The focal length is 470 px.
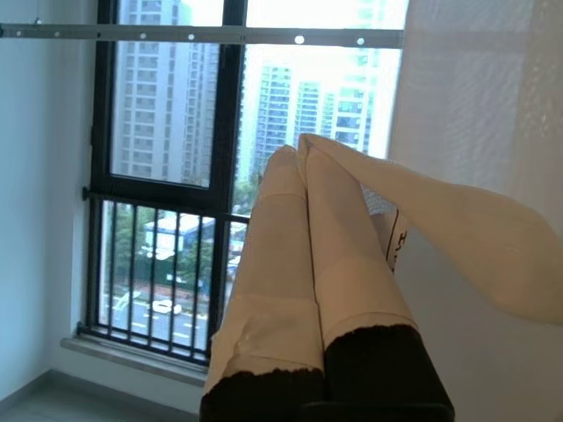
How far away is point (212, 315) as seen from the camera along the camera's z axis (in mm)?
2341

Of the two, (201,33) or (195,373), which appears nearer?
(201,33)

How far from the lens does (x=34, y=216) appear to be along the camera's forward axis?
7.492 feet

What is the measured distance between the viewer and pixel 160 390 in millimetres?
2355

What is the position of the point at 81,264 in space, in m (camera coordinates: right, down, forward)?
(-1.055, 0.283, 2.463)

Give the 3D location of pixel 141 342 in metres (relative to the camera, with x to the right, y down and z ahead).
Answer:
(-0.737, 0.698, 2.490)

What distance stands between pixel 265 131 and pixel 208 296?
86.2 cm

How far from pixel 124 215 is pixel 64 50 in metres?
0.865

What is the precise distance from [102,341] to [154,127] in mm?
1173

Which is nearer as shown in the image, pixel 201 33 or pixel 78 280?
pixel 201 33

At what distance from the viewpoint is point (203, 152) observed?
224.7 centimetres

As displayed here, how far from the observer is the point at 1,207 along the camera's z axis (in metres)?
2.112

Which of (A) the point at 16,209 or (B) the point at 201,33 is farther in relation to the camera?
(A) the point at 16,209

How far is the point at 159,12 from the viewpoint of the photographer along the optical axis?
2222mm

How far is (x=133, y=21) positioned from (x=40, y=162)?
0.834 metres

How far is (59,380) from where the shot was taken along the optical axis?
252.2 cm

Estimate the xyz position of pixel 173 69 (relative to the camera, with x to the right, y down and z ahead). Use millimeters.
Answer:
(-518, -680, 2223)

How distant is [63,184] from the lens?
2.347 metres

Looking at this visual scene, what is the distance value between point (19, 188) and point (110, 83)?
0.672 metres

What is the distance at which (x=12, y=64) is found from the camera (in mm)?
2013

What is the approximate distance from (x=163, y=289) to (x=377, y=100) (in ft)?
4.598
